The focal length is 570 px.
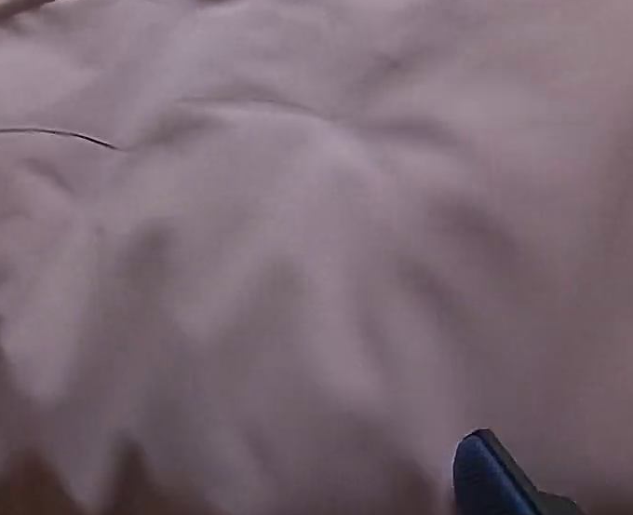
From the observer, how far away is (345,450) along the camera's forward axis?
0.152 meters

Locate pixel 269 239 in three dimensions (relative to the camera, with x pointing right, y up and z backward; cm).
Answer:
(-1.6, 0.6, -19.4)

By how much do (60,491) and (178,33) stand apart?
237mm

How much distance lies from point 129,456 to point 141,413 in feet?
0.048

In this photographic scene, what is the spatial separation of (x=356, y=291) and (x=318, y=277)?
1.3 cm

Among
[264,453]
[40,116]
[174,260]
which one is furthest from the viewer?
[40,116]

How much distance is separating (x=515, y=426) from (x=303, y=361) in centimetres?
6.4

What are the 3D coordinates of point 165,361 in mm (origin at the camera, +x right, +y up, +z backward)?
(-49, -34, -180)

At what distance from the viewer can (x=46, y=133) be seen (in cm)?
26.5

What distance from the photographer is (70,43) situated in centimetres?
31.2

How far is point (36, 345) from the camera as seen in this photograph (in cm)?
19.3

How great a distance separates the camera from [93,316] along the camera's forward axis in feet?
0.642

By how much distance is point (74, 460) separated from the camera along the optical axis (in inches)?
6.82

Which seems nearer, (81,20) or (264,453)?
(264,453)

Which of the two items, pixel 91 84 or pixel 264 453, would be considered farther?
pixel 91 84

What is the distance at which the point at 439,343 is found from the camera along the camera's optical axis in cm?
16.3

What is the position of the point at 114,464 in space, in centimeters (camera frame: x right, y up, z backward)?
(-6.4, -6.7, -16.9)

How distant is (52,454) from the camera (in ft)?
0.576

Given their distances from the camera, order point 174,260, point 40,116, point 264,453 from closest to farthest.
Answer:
point 264,453, point 174,260, point 40,116

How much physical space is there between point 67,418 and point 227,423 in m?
0.060

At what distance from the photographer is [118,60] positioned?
0.948ft

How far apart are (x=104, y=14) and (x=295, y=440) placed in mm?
291
